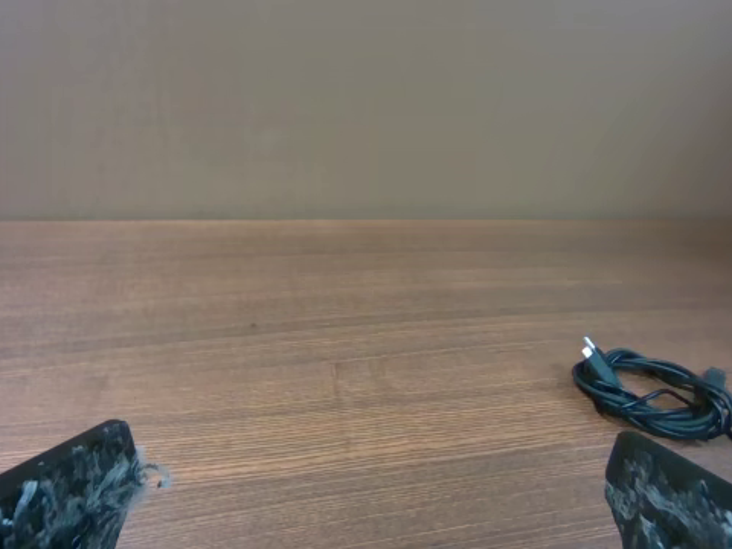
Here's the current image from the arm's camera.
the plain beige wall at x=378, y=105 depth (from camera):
59.3 cm
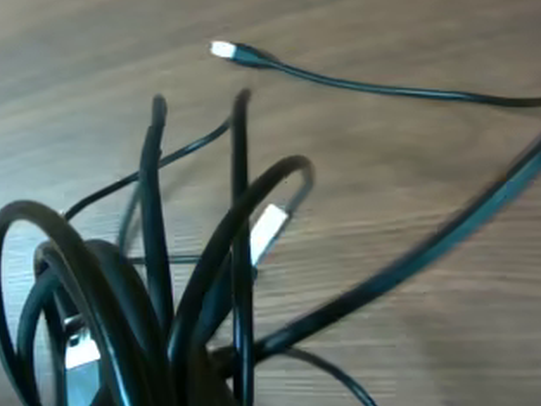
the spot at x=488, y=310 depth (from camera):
22.8 cm
